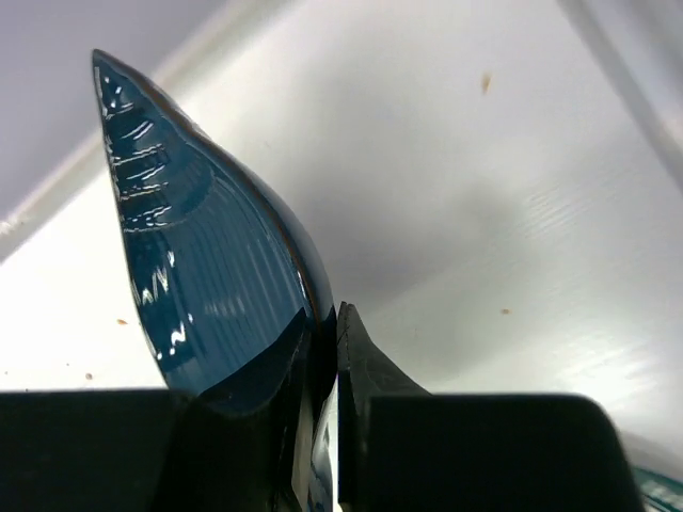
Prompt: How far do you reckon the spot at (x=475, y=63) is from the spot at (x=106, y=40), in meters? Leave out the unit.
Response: 0.244

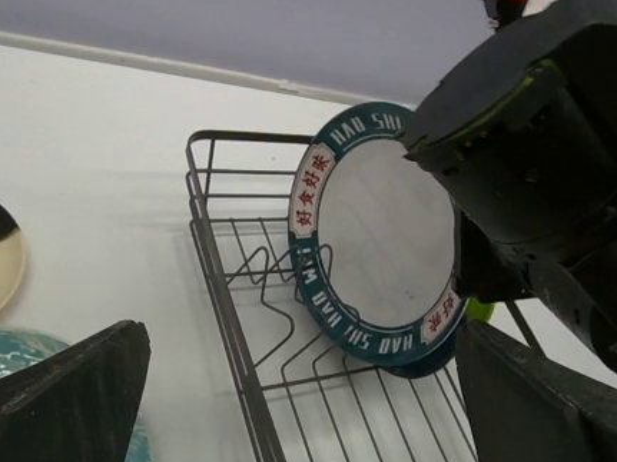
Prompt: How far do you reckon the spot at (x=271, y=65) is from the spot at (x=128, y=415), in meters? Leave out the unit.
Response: 0.655

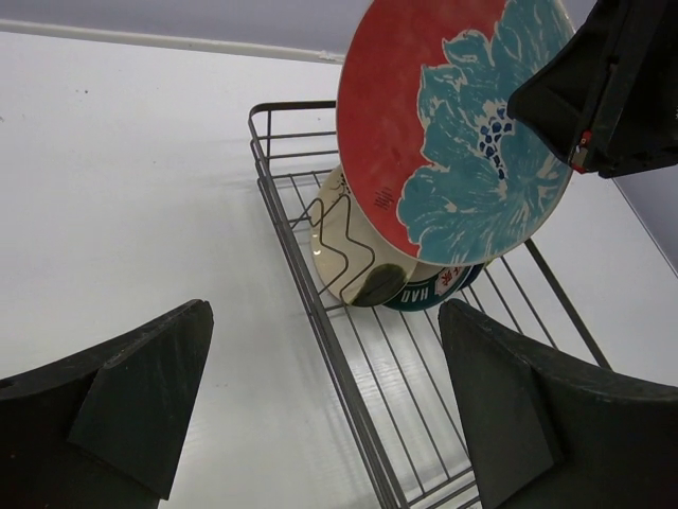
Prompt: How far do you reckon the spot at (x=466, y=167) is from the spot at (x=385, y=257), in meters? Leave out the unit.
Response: 0.118

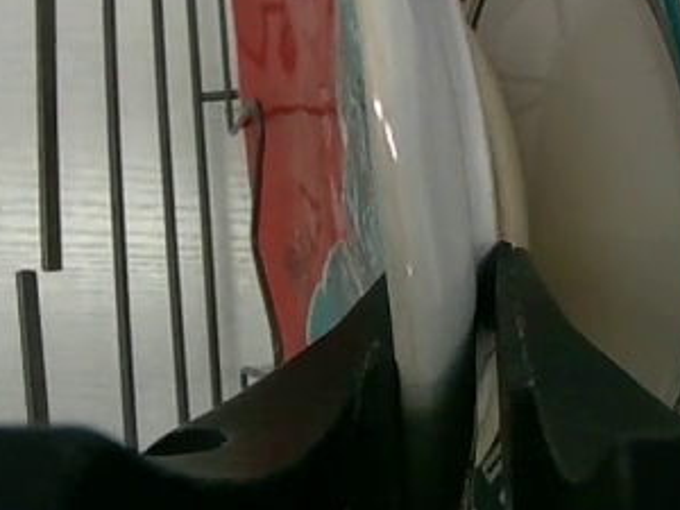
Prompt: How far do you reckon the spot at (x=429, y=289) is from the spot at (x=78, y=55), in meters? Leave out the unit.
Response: 0.255

